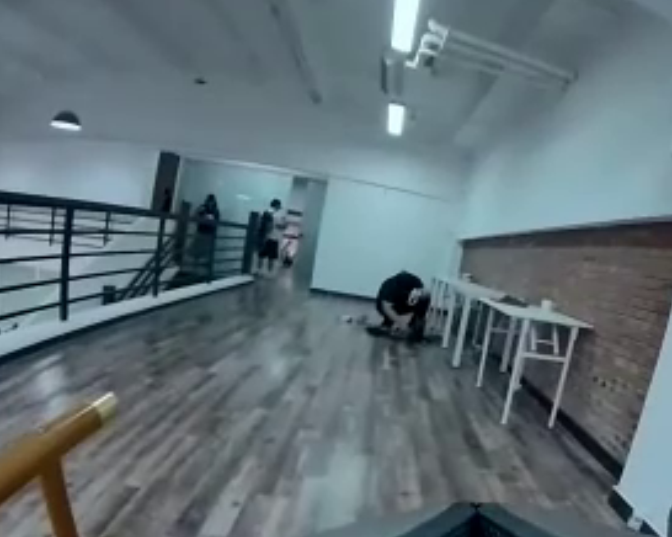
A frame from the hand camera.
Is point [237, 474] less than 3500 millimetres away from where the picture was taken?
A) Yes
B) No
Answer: A)
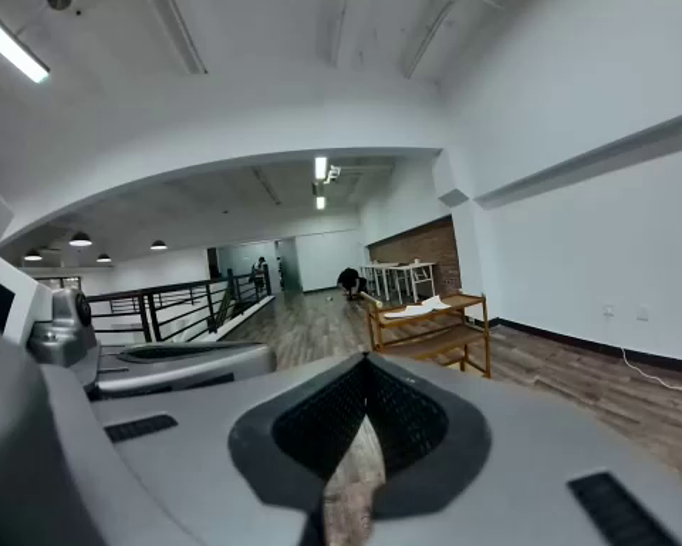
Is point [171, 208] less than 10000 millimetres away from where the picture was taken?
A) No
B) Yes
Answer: B)
